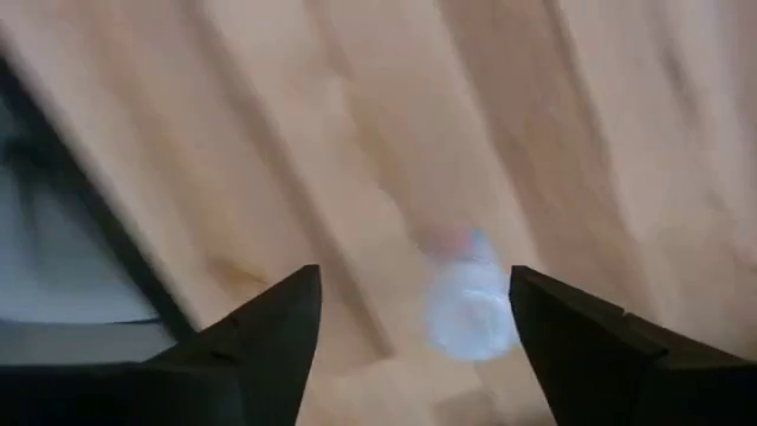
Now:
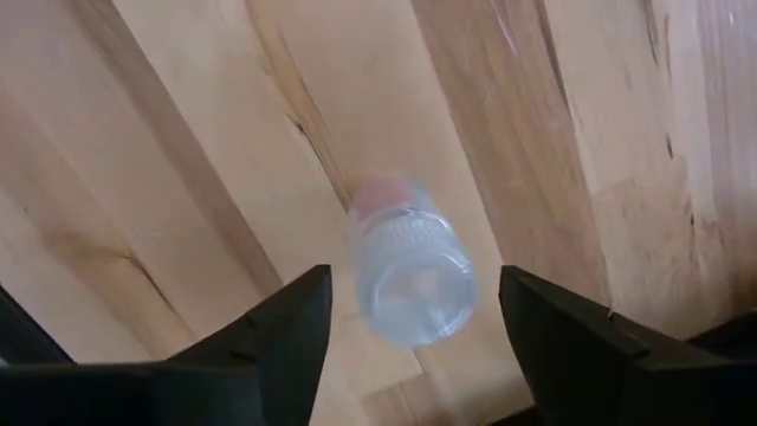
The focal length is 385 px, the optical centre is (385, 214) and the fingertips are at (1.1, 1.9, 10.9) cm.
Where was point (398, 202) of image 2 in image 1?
[463, 247]
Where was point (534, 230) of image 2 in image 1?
[582, 269]
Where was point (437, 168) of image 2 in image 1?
[495, 220]
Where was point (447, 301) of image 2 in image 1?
[497, 325]
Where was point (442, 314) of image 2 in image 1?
[493, 334]
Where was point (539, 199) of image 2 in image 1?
[586, 244]
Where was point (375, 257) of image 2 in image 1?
[443, 293]
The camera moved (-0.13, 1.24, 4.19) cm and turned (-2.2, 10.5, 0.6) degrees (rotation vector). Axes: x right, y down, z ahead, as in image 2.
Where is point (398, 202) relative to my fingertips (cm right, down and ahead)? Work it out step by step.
In image 1: (463, 247)
Lens distortion: small
Without the rotation = (463, 247) rotated by (2.2, -10.5, -0.6) degrees = (392, 231)
Disparity in y = 231 − 202 = 29 px
Pixels from centre = 231 − 214 = 17 px
Depth = (focal length × move down − pixels from centre × move ahead) / disparity = (385 × 1.24 − 17 × 4.19) / 29 = (477.4 − 71.23) / 29 = 406.17 / 29 = 14.0 cm
Right of the camera = (x − centre x) × depth / focal length = (398 − 385) × 14.0 / 385 = 0.5 cm
Down from the camera = (y − centre y) × depth / focal length = (202 − 214) × 14.0 / 385 = -0.4 cm
From the fingertips = (right, down, depth) − fingertips = (0.5, -0.4, 14.0) − (1.1, 1.9, 10.9) = (-0.6, -2.3, 3.1) cm
Would closing now pinch that exact spot? no
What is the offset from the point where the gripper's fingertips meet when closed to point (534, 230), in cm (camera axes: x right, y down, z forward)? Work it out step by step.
In image 1: (582, 269)
Lens distortion: small
Without the rotation = (582, 269) rotated by (2.2, -10.5, -0.6) degrees = (500, 249)
Disparity in x = 500 − 534 = -34 px
Pixels from centre = 500 − 385 = 115 px
Depth = (focal length × move right − pixels from centre × move ahead) / disparity = (385 × (-0.13) − 115 × 4.19) / (-34) = (-50.05 − 481.85) / (-34) = -531.9 / (-34) = 15.6 cm
Right of the camera = (x − centre x) × depth / focal length = (534 − 385) × 15.6 / 385 = 6.0 cm
Down from the camera = (y − centre y) × depth / focal length = (230 − 214) × 15.6 / 385 = 0.6 cm
From the fingertips = (right, down, depth) − fingertips = (6.0, 0.6, 15.6) − (1.1, 1.9, 10.9) = (4.9, -1.3, 4.7) cm
Would closing now pinch that exact spot? no
